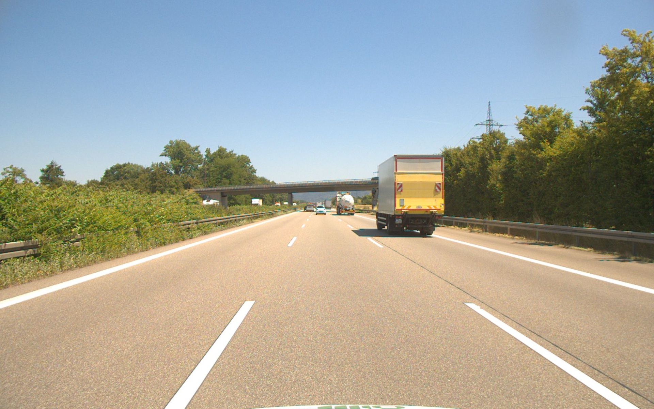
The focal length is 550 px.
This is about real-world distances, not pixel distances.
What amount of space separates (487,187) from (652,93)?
66.8 feet

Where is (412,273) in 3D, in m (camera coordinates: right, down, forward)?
(1.82, 1.56, 12.51)

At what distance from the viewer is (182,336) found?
6.37 metres

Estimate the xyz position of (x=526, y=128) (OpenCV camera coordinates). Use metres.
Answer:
(11.50, -4.10, 32.67)

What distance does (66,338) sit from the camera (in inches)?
246

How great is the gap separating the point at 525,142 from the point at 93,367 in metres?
32.1

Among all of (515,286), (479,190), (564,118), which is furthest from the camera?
(479,190)

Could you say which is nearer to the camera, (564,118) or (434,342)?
(434,342)

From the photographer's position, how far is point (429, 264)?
14.4m

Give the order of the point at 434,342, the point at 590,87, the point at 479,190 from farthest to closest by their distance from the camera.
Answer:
the point at 479,190, the point at 590,87, the point at 434,342

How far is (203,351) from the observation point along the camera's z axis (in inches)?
224

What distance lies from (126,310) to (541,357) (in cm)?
556

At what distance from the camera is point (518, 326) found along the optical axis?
23.2ft

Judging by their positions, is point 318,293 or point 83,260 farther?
point 83,260

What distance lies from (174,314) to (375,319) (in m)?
2.77

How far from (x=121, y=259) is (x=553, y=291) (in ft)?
36.0

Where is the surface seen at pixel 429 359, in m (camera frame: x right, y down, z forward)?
(0.97, 1.51, 5.50)

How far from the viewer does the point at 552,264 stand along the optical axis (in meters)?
14.5

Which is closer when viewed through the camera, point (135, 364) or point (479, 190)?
point (135, 364)

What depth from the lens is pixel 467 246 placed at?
68.1 ft

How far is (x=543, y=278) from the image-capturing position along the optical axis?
11839 millimetres

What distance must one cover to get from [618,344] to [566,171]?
23.9 meters

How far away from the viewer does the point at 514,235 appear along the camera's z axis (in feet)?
92.1
